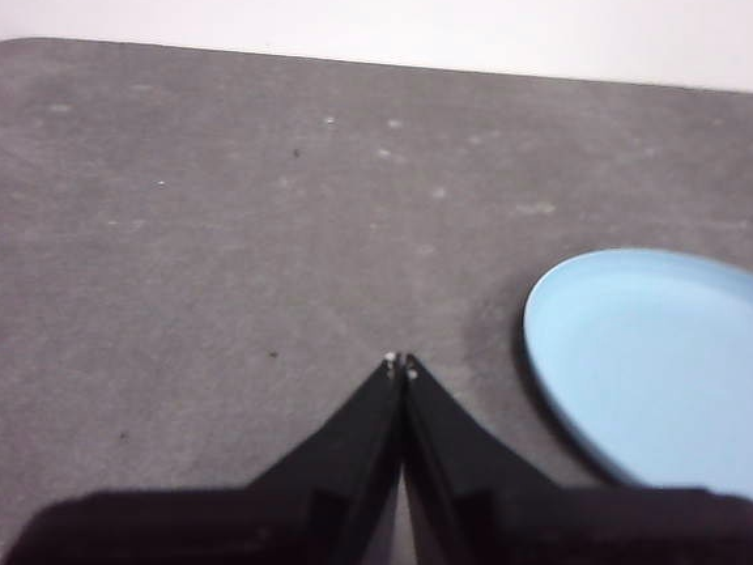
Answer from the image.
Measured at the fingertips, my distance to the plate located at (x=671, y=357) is 25.1 centimeters.
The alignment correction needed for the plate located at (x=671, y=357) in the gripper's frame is 15.0 centimeters to the right and 9.8 centimeters down.
